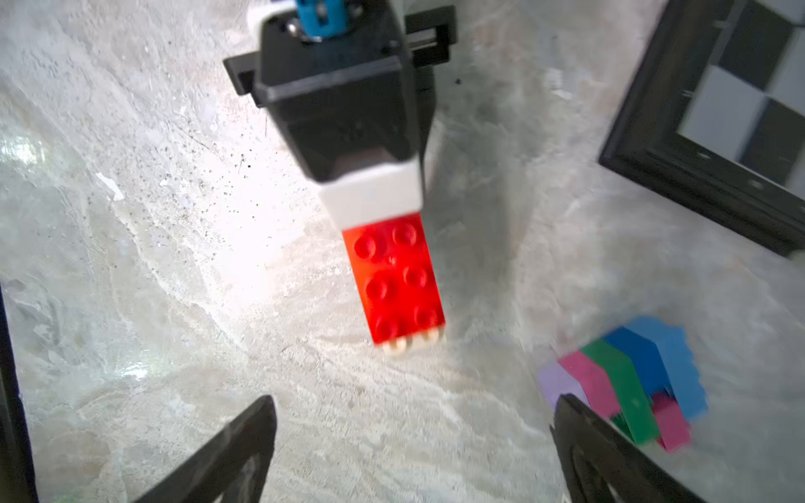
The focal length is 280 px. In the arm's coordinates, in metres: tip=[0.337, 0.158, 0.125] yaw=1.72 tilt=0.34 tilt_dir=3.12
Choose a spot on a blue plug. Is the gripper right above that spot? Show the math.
Blue plug: pixel (320, 18)
Going straight down, the gripper lands at: (406, 343)
Gap right in the picture ≈ -0.023 m
Gap up in the picture ≈ 0.104 m
Picture right, in the arm's axes = (cos(yaw), sin(yaw)) = (cos(1.72), sin(1.72)) = (-0.149, 0.989)
Picture up, in the arm's axes = (-sin(yaw), cos(yaw)) = (-0.989, -0.149)
Move = gap right × picture right + gap up × picture up = -0.023 × (-0.149, 0.989) + 0.104 × (-0.989, -0.149) = (-0.099, -0.038) m
New position = tip + move = (0.337, 0.158) + (-0.099, -0.038) = (0.238, 0.120) m
Distance to move = √((-0.099)² + (-0.038)²) = 0.106 m
Lined up (within 0.02 m)? 0.106 ≥ 0.02, so no
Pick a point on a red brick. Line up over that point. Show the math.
Red brick: pixel (398, 283)
Going straight down, the gripper lands at: (406, 343)
Gap right in the picture ≈ -0.004 m
Gap up in the picture ≈ 0.029 m
Picture right, in the arm's axes = (cos(yaw), sin(yaw)) = (cos(1.72), sin(1.72)) = (-0.149, 0.989)
Picture up, in the arm's axes = (-sin(yaw), cos(yaw)) = (-0.989, -0.149)
Move = gap right × picture right + gap up × picture up = -0.004 × (-0.149, 0.989) + 0.029 × (-0.989, -0.149) = (-0.028, -0.008) m
New position = tip + move = (0.337, 0.158) + (-0.028, -0.008) = (0.309, 0.150) m
Distance to move = √((-0.028)² + (-0.008)²) = 0.029 m
Lined up to begin with (within 0.02 m)? 0.029 ≥ 0.02, so no
